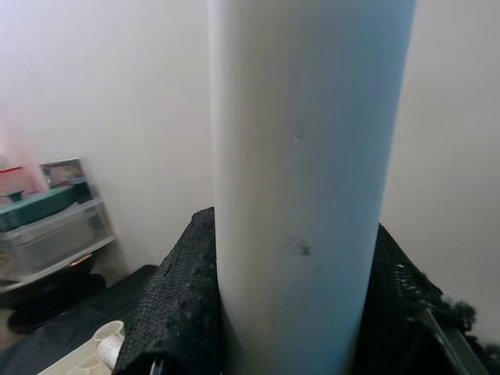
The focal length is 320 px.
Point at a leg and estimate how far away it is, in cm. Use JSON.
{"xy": [304, 195], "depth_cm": 5.5}
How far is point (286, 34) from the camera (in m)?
0.056
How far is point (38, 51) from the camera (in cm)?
84.2
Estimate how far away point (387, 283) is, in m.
0.061
